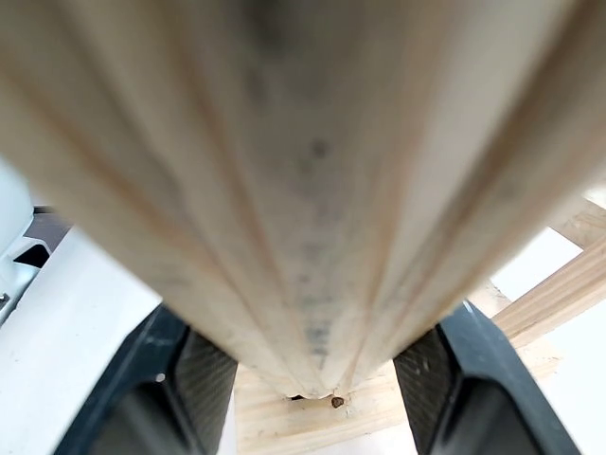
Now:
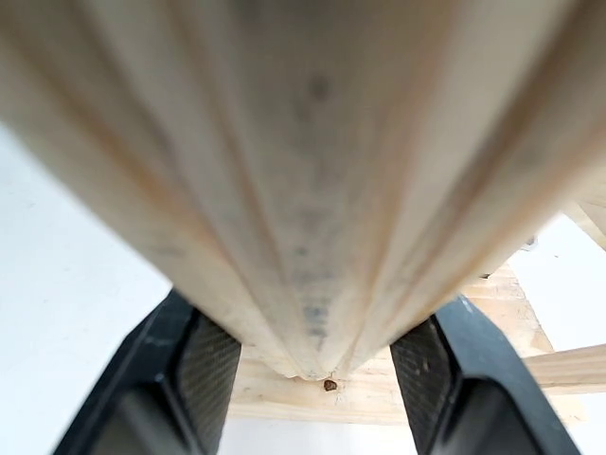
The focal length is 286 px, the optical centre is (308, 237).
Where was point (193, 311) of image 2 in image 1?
on the gripper
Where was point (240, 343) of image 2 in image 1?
on the gripper
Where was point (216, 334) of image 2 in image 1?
on the gripper
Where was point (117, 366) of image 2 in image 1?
on the gripper
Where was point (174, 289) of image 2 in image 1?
on the gripper
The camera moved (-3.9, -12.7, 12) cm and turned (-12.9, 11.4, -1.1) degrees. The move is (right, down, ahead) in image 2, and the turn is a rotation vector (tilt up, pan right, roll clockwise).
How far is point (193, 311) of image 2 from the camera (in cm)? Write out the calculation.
Match in image 1: it moves with the camera, so can't triangulate
Estimated depth: about 6.4 cm
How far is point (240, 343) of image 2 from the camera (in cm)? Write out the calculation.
Match in image 1: it moves with the camera, so can't triangulate
Estimated depth: about 8.4 cm
